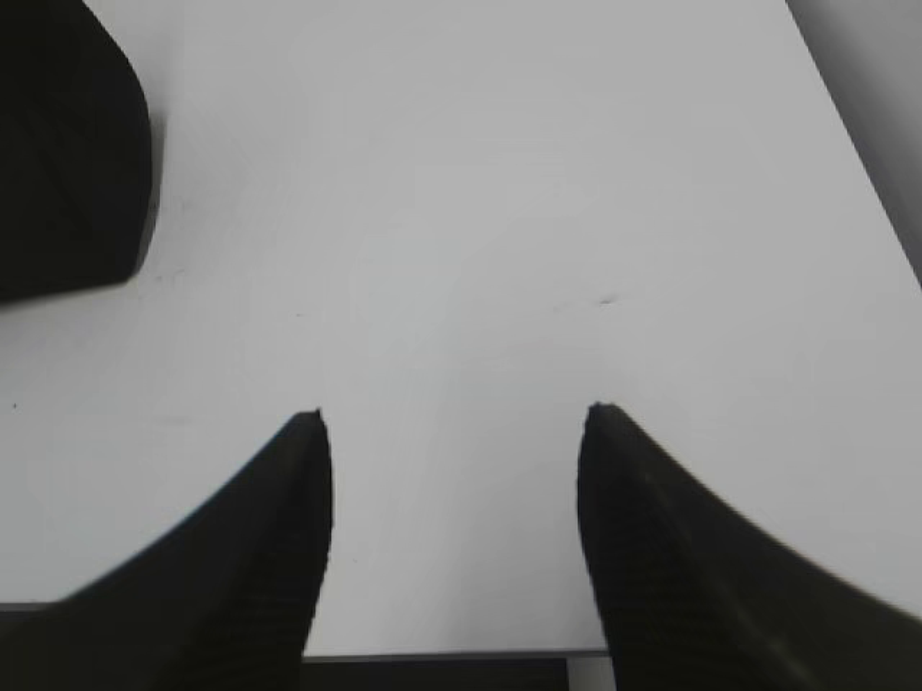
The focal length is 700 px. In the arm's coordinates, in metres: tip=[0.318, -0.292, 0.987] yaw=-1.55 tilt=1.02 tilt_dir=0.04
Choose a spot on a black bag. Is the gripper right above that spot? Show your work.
Black bag: pixel (75, 123)
Where the gripper would land: (472, 661)
Offset right in the picture ~ -0.199 m
Offset up in the picture ~ 0.251 m
Picture right, in the arm's axes = (cos(yaw), sin(yaw)) = (cos(-1.55), sin(-1.55)) = (0.021, -1.000)
Picture up, in the arm's axes = (-sin(yaw), cos(yaw)) = (1.000, 0.021)
Move = offset right * picture right + offset up * picture up = -0.199 * (0.021, -1.000) + 0.251 * (1.000, 0.021) = (0.247, 0.204) m
Target = tip + move = (0.318, -0.292) + (0.247, 0.204) = (0.565, -0.088) m
Distance to move = sqrt(0.247**2 + 0.204**2) = 0.320 m
Lined up (within 0.02 m)? 0.320 >= 0.02, so no
